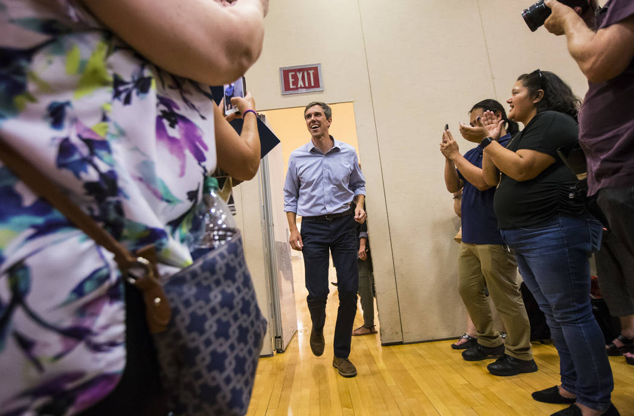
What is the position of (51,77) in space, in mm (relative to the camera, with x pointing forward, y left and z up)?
(369, 248, 122)

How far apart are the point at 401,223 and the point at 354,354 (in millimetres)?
1095

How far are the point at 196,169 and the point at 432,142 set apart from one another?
10.1 feet

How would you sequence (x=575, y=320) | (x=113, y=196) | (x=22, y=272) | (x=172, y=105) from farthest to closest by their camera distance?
1. (x=575, y=320)
2. (x=172, y=105)
3. (x=113, y=196)
4. (x=22, y=272)

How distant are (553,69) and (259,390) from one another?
11.3 ft

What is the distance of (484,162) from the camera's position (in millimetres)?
2027

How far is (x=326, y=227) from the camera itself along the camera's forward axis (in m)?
2.71

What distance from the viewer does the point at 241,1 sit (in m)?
0.56

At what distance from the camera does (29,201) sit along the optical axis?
0.34m

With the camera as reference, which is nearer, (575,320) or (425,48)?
(575,320)

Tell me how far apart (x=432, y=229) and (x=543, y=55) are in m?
1.81

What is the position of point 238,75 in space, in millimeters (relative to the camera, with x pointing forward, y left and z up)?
(544, 108, 183)

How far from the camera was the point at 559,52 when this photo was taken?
3.40 m

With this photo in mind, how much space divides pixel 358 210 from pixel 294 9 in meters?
2.01

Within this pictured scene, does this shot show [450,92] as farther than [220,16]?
Yes

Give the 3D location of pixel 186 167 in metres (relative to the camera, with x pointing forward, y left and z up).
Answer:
(0.47, 0.16, 0.05)

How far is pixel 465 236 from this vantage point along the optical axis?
8.36ft

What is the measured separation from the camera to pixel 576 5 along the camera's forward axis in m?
1.35

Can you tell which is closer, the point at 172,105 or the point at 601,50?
the point at 172,105

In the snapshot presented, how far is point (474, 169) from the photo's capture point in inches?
89.5

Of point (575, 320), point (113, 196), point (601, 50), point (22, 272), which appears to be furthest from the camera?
point (575, 320)

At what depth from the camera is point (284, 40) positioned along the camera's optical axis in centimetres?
347

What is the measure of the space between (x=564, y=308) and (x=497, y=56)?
8.59 ft
